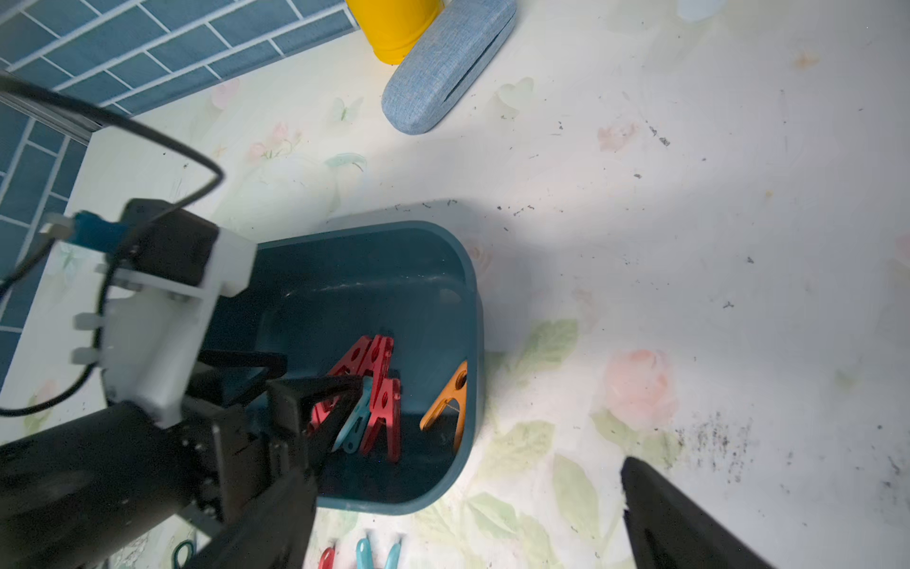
1. The light blue clothespin at (x=346, y=443) left of the gripper?
1) Yes
2) No
1) Yes
2. how to center the jaws on the light blue case at (x=462, y=40)? left or right, up or down, how much
1) right 0 mm; down 151 mm
2) right 0 mm; up 151 mm
2) right 0 mm; up 151 mm
3. Does the dark teal storage box at (x=386, y=279) appear on the left or right relative to the tool tip?
1) right
2) left
2) left
4. How far are you from the red clothespin at (x=386, y=411)? Measure from the fingertips.
1) 162 mm
2) 93 mm
3) 282 mm
4) 491 mm
1) 162 mm
